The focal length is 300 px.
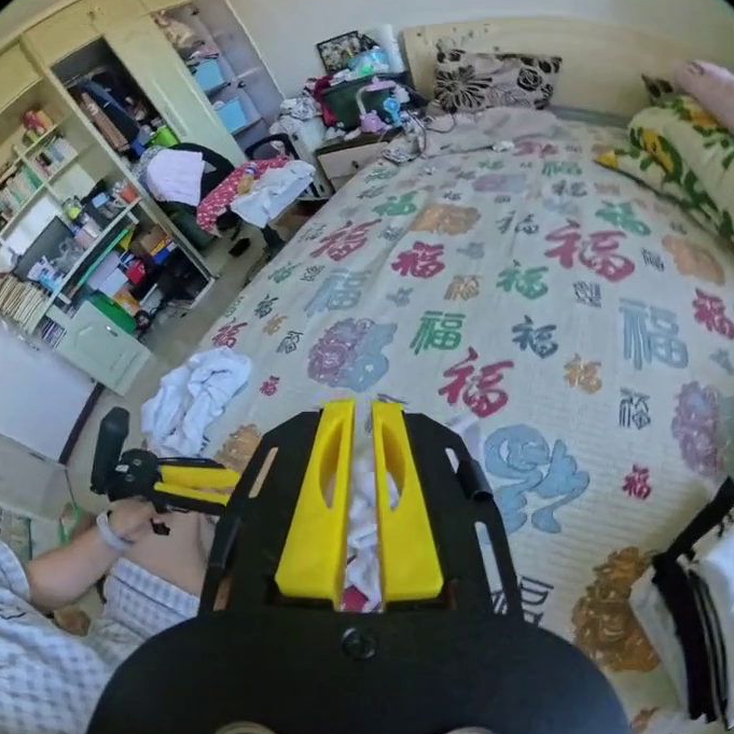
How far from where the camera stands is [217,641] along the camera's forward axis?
0.036 metres

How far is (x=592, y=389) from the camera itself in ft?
1.320

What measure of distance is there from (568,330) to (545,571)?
396 mm

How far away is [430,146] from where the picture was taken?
3.776ft

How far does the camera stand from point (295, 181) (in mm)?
1371

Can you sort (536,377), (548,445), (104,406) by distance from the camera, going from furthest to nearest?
(104,406) → (536,377) → (548,445)

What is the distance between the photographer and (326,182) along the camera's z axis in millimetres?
1934

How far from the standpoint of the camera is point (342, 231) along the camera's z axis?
95.5 centimetres

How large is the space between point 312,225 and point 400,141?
2.549 ft

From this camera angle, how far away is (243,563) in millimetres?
57

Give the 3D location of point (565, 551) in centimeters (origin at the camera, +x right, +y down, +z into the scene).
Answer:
(26.1, 22.8, 29.5)

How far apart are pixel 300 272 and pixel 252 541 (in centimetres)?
89.8

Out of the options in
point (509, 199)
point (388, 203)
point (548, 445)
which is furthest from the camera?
point (388, 203)

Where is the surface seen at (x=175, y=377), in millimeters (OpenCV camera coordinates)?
(-484, 14, 682)

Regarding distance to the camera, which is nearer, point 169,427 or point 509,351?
point 509,351

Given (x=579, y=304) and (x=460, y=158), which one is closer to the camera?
(x=579, y=304)

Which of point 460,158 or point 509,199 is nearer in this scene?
point 509,199

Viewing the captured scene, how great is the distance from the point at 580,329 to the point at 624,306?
126 mm

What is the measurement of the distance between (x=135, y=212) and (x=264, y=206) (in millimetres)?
1336

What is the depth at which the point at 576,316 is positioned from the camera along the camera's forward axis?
19.08 inches

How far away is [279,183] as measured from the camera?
52.29 inches

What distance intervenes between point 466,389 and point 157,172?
182.6cm

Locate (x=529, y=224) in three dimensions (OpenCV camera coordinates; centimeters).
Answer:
(40.7, -37.2, 67.3)
